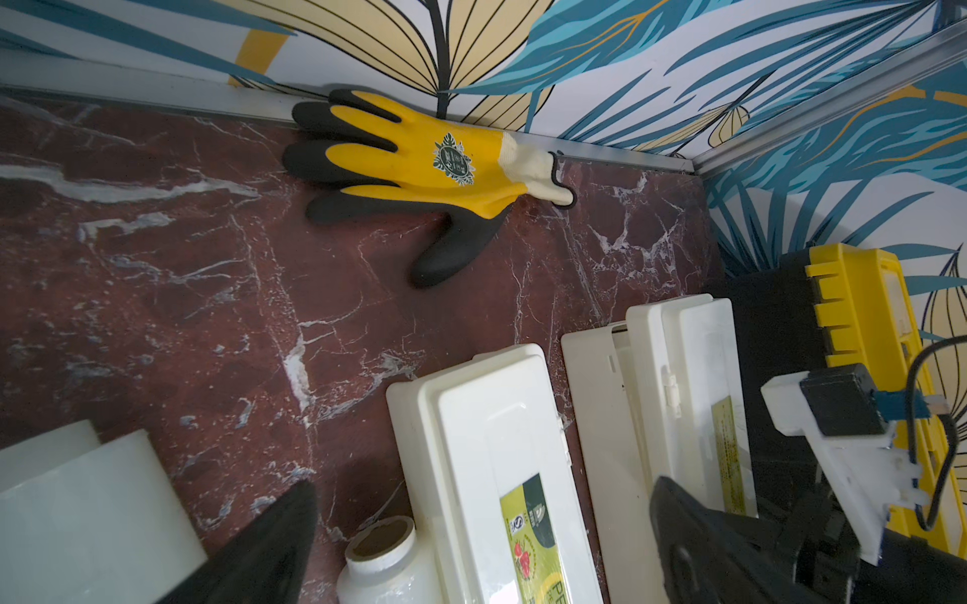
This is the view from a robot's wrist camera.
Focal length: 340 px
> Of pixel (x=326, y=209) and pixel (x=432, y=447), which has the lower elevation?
pixel (x=326, y=209)
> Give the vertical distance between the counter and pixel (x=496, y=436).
about 9.1 cm
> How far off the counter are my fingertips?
about 16.2 cm
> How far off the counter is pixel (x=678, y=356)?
about 11.0 cm
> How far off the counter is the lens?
about 25.0 cm
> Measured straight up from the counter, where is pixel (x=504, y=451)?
about 9.0 cm
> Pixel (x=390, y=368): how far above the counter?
about 0.0 cm
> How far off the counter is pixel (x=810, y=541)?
about 16.9 cm
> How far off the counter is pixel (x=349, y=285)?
about 0.0 cm
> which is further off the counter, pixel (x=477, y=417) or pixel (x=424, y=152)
pixel (x=477, y=417)
